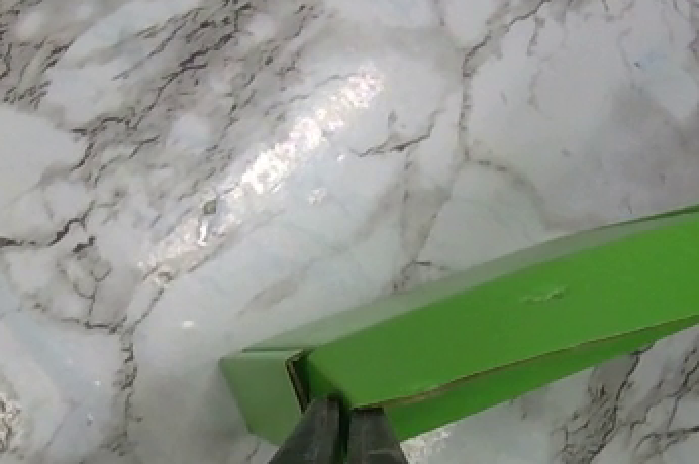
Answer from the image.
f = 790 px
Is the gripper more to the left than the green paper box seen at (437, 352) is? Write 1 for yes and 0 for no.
1
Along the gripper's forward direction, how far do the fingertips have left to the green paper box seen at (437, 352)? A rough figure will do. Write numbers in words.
one centimetre
